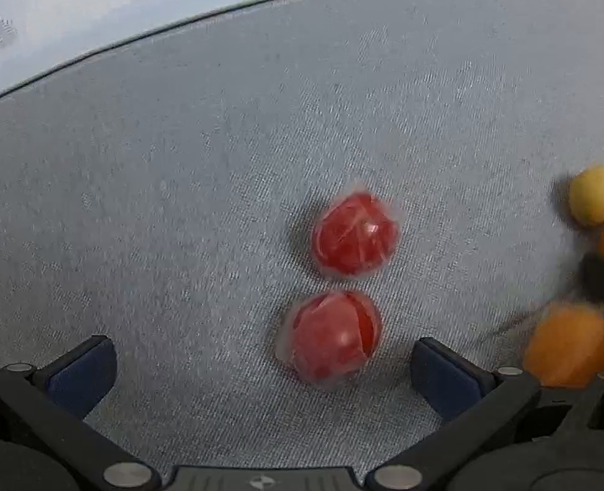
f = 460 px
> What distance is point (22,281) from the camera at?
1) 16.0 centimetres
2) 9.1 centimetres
1
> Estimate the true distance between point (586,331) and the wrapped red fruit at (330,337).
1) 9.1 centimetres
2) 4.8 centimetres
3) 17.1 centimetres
1
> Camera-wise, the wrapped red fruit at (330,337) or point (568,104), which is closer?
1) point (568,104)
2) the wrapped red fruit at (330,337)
2
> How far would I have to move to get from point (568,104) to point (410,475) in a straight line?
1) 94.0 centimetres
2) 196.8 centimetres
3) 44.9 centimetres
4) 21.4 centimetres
4
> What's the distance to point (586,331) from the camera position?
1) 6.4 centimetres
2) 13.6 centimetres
2
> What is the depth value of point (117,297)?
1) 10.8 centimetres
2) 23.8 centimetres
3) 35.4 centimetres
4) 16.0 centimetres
4
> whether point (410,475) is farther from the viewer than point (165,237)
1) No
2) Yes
1
